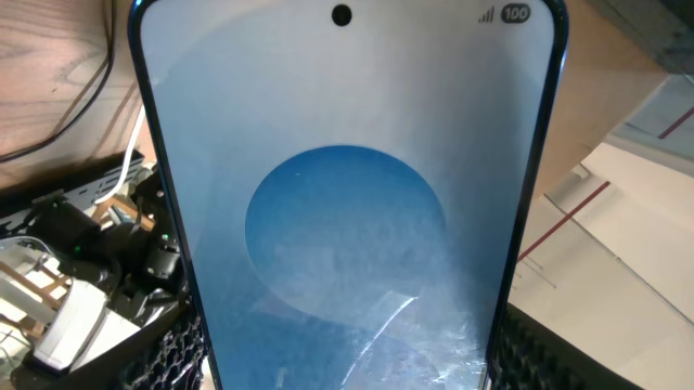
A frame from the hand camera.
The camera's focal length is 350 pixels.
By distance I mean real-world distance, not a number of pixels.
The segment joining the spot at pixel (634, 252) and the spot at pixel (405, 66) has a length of 2.99 metres.
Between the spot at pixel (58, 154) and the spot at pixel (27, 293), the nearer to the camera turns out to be the spot at pixel (58, 154).
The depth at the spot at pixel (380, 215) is 0.08 metres.
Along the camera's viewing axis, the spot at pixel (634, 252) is 2.33 metres out.
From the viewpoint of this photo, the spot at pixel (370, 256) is 0.08 metres away.
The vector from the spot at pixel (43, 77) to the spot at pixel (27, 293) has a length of 2.23 metres.
